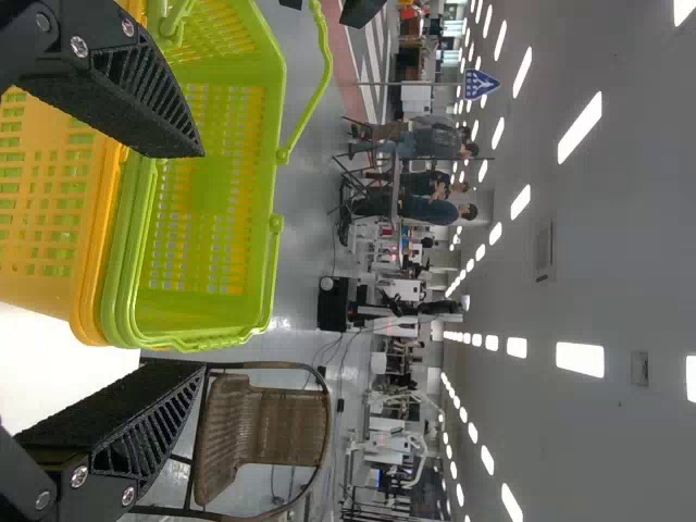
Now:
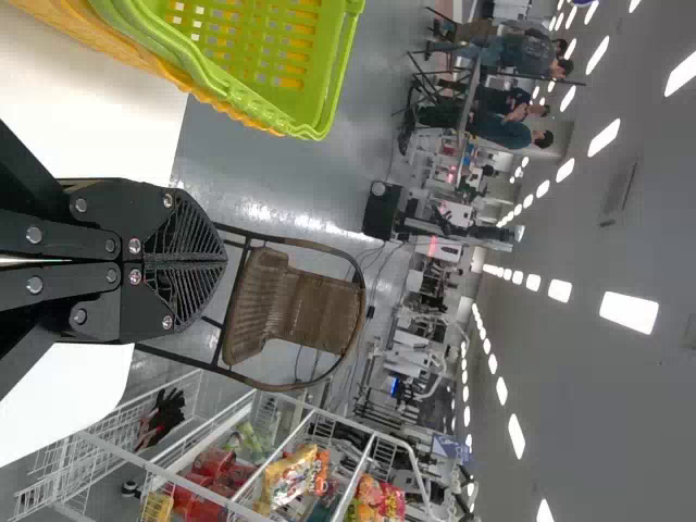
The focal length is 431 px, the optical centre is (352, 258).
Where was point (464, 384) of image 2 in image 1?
[450, 460]
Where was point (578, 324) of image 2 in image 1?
[539, 378]
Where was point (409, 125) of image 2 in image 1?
[345, 219]
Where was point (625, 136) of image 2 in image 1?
[537, 199]
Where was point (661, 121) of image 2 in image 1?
[562, 184]
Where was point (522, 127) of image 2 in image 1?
[448, 204]
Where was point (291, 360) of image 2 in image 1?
[267, 478]
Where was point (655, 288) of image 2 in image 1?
[596, 332]
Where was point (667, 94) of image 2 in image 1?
[560, 161]
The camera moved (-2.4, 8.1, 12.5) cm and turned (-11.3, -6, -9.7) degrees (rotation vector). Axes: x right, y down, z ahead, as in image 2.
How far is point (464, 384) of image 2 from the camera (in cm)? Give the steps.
In image 1: (450, 460)
Lens distortion: small
Without the rotation = (450, 460) rotated by (11.3, 6, 9.7) degrees = (462, 384)
Parallax in x = 462 - 464 = -2 px, too small to triangulate
Depth ~ 1078.4 cm
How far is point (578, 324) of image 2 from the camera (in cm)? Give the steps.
In image 1: (539, 378)
Lens distortion: small
Without the rotation = (539, 378) rotated by (11.3, 6, 9.7) degrees = (569, 327)
Parallax in x = 569 - 578 = -9 px, too small to triangulate
Depth ~ 530.3 cm
